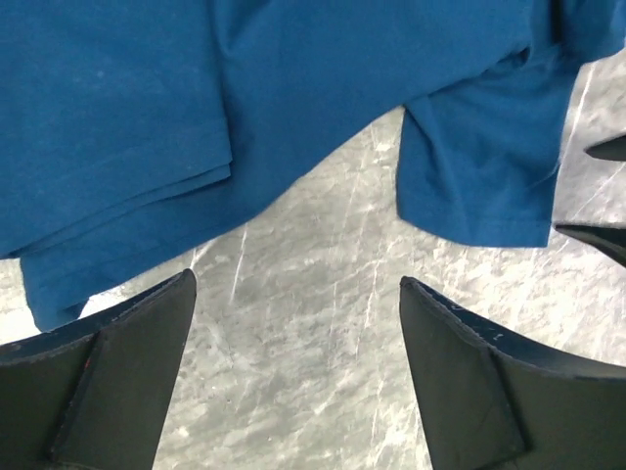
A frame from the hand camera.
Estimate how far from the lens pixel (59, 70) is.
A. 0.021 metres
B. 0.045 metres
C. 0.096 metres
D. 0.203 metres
D.
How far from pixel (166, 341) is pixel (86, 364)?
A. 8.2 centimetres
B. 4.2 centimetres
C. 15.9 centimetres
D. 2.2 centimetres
B.
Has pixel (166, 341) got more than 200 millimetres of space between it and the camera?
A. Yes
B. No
B.
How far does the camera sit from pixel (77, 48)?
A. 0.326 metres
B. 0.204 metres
B.
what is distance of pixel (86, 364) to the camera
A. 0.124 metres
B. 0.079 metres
B.
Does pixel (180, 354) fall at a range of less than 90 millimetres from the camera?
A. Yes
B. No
B.
